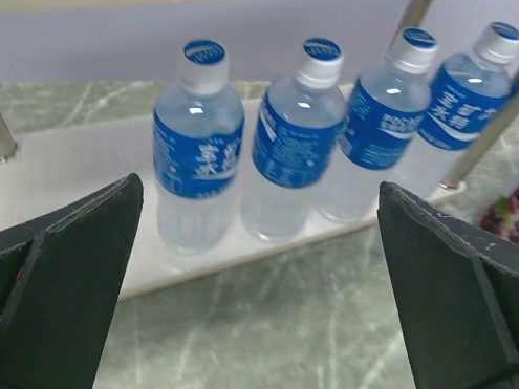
Q: What distance is the white cap seen at 320,69 from the camera at?
A: approx. 260 millimetres
Q: The white cap seen at 320,69: left or right of the hand?
A: right
